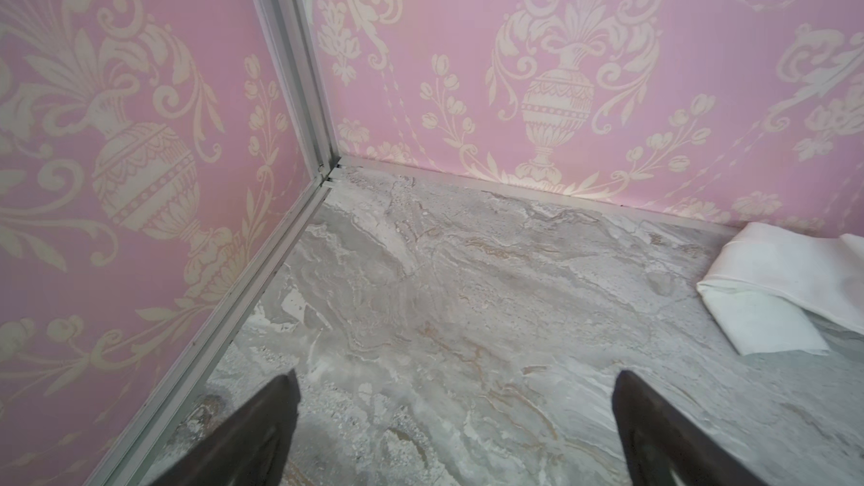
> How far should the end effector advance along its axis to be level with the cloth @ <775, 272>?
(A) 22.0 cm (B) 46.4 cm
(A) 22.0 cm
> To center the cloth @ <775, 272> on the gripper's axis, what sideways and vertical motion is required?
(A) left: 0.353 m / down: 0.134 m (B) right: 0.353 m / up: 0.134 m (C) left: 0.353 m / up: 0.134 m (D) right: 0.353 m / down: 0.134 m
(D) right: 0.353 m / down: 0.134 m
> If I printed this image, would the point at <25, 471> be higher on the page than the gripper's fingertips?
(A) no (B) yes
(A) no
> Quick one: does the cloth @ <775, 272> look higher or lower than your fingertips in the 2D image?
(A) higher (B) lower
(A) higher
